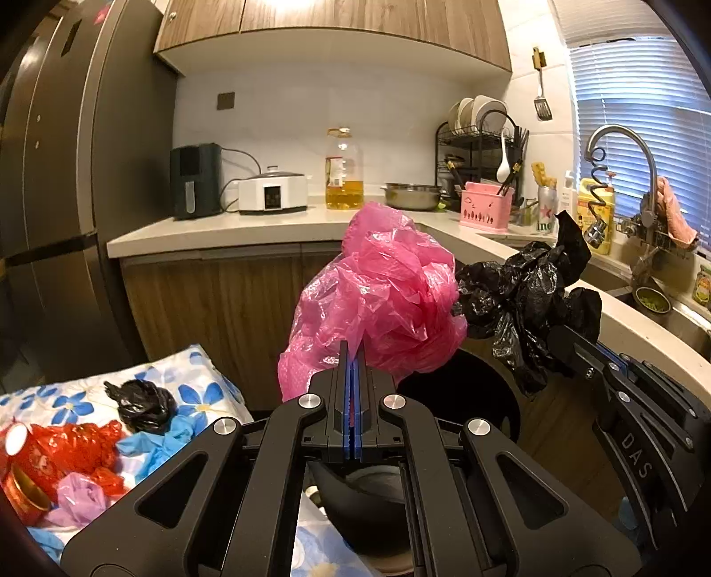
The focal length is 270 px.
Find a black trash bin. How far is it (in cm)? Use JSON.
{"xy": [484, 394], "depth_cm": 27.8}
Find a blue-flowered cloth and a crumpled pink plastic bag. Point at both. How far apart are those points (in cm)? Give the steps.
Blue-flowered cloth: at (195, 381), depth ~ 34.4 cm
Crumpled pink plastic bag: at (381, 297), depth ~ 11.4 cm
Difference in the image plane ~ 29.0 cm
Depth difference = 34.4 - 11.4 = 23.0 cm
Distance = sqrt(difference in the image plane**2 + depth difference**2) = sqrt(29.0**2 + 23.0**2) = 37.0 cm
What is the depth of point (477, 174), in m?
1.005
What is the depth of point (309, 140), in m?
1.113
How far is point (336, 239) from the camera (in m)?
0.722
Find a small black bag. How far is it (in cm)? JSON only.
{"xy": [142, 406], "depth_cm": 22.6}
